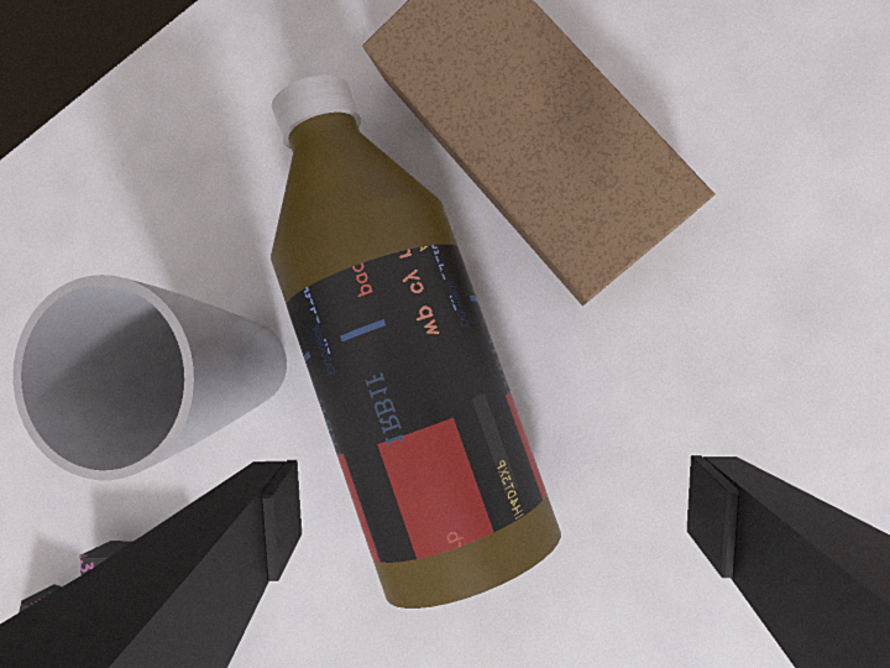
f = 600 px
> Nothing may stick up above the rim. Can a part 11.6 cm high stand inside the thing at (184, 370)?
Nope
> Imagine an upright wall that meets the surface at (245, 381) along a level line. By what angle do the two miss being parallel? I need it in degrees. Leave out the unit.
8
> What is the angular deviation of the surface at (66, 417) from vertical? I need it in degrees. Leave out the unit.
6
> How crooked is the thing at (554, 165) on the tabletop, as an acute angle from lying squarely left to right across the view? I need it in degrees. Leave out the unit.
50
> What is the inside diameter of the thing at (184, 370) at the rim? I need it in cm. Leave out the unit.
5.5
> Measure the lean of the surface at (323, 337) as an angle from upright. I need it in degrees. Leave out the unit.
63
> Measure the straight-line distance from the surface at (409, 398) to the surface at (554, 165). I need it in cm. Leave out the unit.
9.5
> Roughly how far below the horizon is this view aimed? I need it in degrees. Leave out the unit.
80
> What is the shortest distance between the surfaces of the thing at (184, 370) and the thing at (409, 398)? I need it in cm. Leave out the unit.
1.8
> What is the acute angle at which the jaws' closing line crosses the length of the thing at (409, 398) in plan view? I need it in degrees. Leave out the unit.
71
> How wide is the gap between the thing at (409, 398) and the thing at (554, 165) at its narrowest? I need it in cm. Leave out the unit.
1.3
